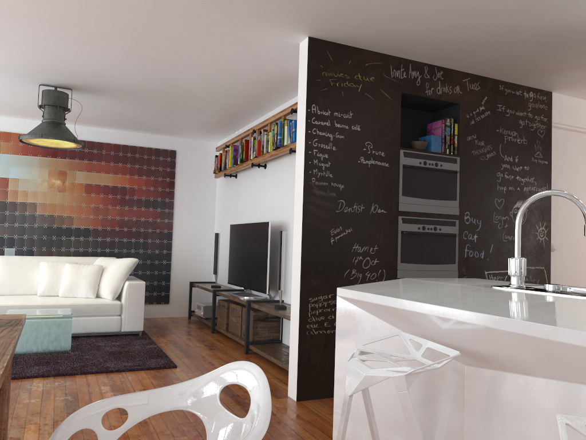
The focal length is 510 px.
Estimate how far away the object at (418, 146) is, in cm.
398.2
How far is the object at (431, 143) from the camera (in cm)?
407.7
